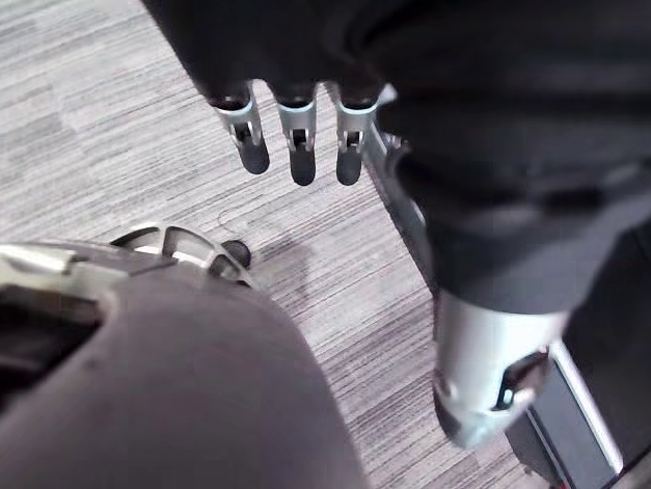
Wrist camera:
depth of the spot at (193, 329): 13 cm
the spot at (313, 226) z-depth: 58 cm
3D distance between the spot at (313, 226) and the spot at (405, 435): 40 cm
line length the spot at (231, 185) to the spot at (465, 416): 55 cm
